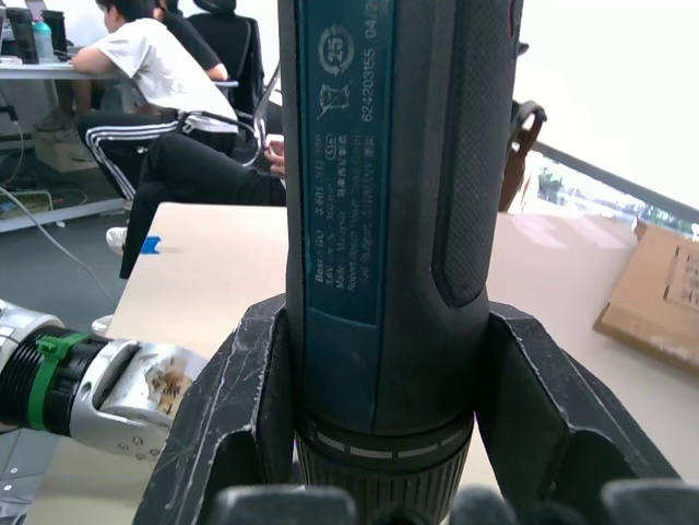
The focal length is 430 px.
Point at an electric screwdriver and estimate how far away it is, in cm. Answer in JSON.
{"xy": [399, 86], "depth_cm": 5.7}
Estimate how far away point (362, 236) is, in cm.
6.3
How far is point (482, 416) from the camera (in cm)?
8.4
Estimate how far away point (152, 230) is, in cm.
54.1
